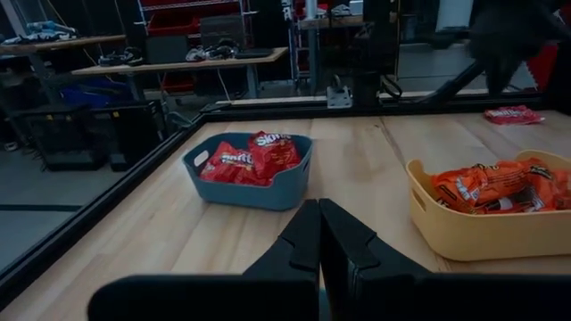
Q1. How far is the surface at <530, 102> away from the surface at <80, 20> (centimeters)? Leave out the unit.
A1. 455.7

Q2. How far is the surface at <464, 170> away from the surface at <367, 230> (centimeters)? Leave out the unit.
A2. 24.6

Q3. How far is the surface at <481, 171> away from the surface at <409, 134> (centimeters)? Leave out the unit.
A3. 28.1

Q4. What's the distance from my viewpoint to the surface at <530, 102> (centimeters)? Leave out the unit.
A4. 56.6

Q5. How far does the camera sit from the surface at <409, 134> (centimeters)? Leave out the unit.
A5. 51.3

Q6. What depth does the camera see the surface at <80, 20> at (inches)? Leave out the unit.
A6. 139.2

